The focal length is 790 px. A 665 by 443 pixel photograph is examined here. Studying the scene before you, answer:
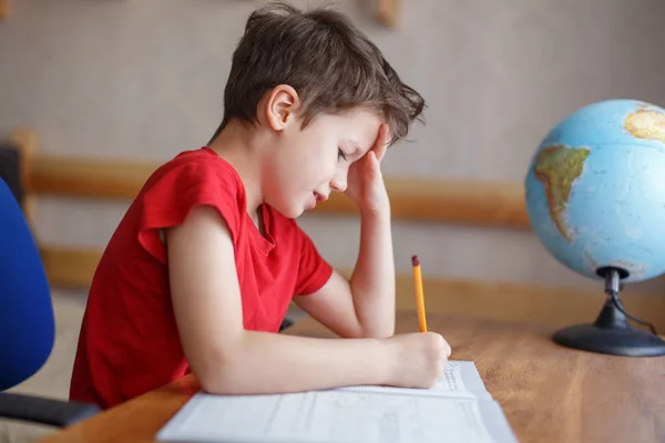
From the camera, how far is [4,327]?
1.12m

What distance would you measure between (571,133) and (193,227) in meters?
0.76

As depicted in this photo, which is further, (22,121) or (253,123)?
(22,121)

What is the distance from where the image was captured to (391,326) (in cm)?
129

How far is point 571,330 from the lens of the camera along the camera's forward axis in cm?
135

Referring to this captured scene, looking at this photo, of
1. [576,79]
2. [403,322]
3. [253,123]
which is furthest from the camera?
[576,79]

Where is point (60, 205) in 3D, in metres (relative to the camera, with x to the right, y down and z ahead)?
(-0.77, -0.05, 2.23)

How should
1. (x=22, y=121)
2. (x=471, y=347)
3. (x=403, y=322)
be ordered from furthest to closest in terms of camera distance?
(x=22, y=121)
(x=403, y=322)
(x=471, y=347)

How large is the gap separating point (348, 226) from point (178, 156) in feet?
3.67

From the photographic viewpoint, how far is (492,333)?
4.54 ft

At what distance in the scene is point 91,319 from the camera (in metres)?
0.97

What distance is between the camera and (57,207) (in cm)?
224

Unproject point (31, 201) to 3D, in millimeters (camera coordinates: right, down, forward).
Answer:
(-853, -58, 2225)

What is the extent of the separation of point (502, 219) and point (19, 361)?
46.8 inches

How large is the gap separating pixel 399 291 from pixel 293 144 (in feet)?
3.53

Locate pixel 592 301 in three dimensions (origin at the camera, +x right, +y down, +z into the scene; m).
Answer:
(0.62, 0.19, 1.88)

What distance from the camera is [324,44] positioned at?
1056mm

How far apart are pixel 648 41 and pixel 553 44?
0.71ft

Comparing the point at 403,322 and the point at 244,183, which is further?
the point at 403,322

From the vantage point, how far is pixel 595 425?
0.81 m

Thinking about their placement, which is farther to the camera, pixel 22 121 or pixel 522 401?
pixel 22 121

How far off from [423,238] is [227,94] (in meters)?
1.02

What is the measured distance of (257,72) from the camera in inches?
41.4
